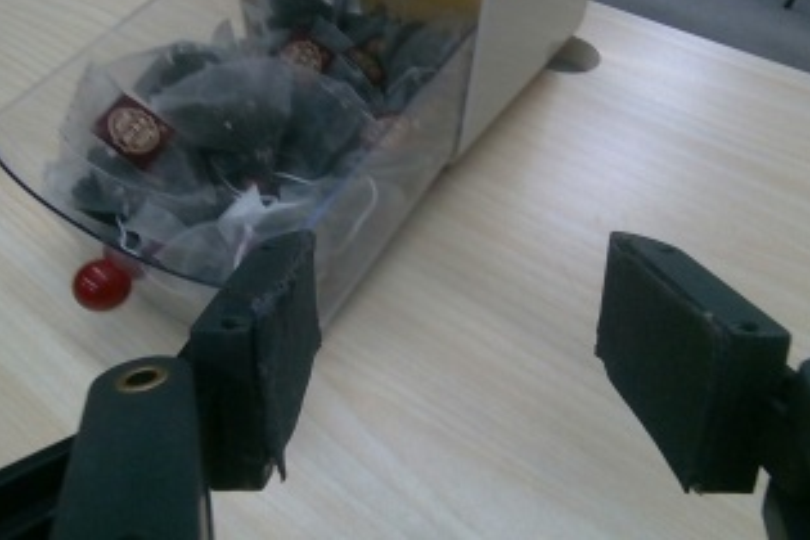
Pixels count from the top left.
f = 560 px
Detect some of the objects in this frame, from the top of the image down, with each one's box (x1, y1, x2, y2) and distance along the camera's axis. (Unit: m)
1. tea bag: [386, 18, 468, 82]; 0.229 m
2. tea bag: [131, 26, 237, 100]; 0.220 m
3. tea bag: [152, 57, 293, 185]; 0.195 m
4. tea bag: [278, 75, 373, 180]; 0.216 m
5. tea bag: [44, 154, 129, 226]; 0.183 m
6. red ball: [72, 260, 131, 311]; 0.177 m

